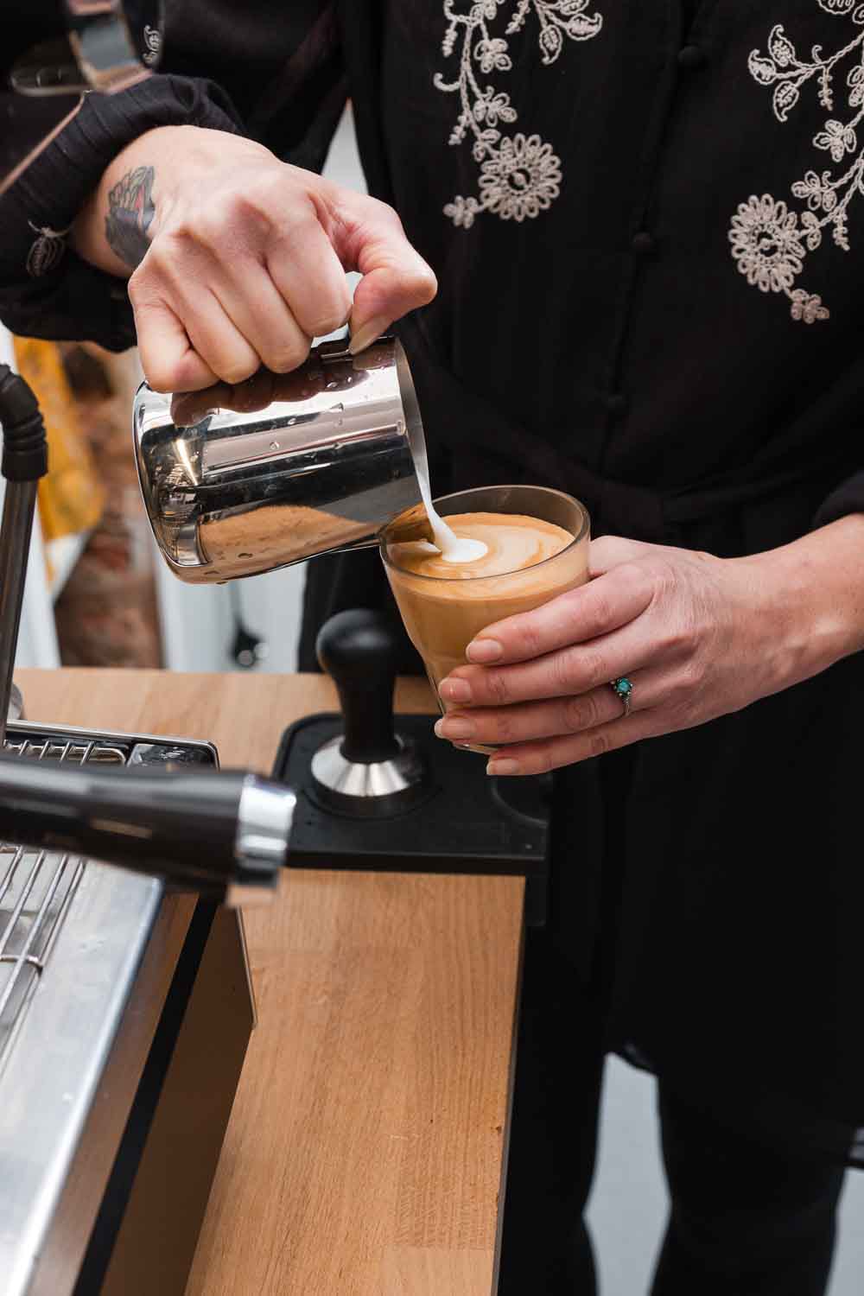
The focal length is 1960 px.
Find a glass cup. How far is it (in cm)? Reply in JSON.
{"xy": [485, 595], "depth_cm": 78.0}
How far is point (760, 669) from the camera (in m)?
0.870
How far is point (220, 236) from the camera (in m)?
0.744
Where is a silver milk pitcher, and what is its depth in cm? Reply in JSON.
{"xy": [284, 464], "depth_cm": 75.8}
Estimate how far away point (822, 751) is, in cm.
102.1
